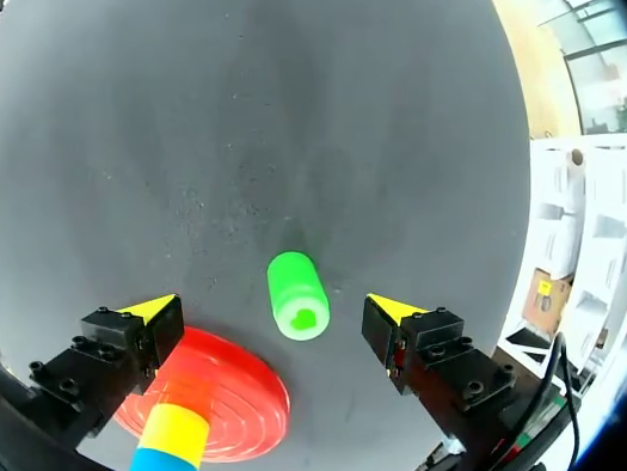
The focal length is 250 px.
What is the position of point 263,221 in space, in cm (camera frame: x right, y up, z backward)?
(-2.8, 0.8, -14.0)

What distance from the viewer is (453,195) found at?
156 mm

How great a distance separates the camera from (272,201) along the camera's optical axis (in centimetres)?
13.8

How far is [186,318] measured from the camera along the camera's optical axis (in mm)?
145

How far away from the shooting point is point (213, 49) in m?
0.112

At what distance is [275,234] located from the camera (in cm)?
14.2

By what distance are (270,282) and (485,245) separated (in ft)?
0.551

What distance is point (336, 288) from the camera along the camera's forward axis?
0.155 meters

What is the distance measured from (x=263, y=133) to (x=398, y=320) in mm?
114

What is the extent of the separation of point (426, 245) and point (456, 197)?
41mm

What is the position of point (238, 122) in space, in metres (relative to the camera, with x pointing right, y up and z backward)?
(-0.041, 0.063, -0.126)

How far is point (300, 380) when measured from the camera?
0.554ft

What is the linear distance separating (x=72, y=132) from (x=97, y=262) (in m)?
0.097

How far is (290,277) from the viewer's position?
0.379 ft

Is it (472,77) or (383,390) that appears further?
(383,390)

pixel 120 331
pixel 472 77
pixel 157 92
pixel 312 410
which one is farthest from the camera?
pixel 312 410

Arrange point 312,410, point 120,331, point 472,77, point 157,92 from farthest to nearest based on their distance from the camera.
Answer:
point 312,410, point 472,77, point 157,92, point 120,331

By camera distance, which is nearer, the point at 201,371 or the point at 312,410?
the point at 201,371

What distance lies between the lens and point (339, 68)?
0.418 ft

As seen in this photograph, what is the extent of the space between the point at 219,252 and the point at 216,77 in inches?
4.11

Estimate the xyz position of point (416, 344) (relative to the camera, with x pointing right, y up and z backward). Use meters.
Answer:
(0.032, -0.034, -0.069)

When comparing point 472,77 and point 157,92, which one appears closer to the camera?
point 157,92

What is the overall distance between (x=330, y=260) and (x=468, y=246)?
0.362 ft
